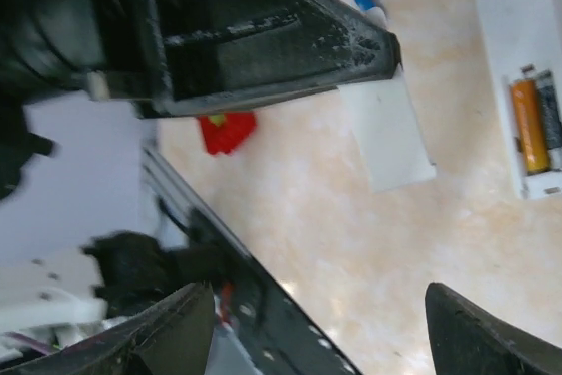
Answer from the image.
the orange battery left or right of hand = right
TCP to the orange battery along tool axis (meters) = 0.100
